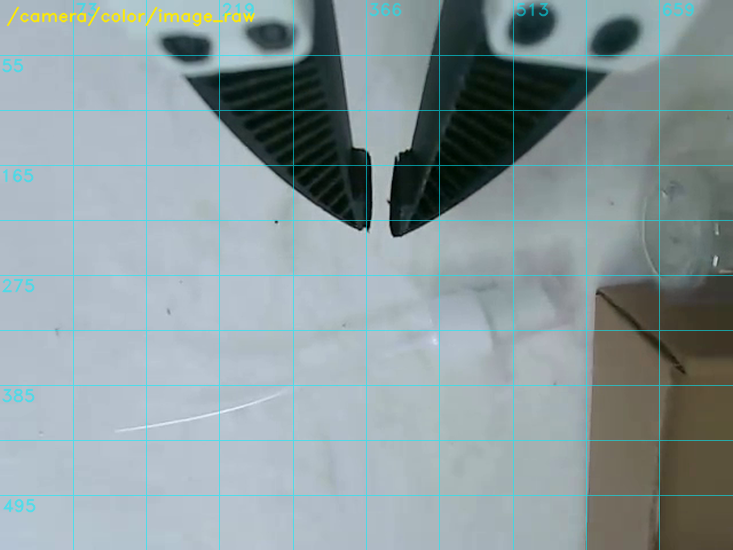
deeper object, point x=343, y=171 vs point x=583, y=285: point x=583, y=285
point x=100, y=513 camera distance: 23.5 cm
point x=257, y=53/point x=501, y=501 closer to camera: point x=257, y=53
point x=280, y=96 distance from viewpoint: 9.1 cm
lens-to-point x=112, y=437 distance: 22.1 cm
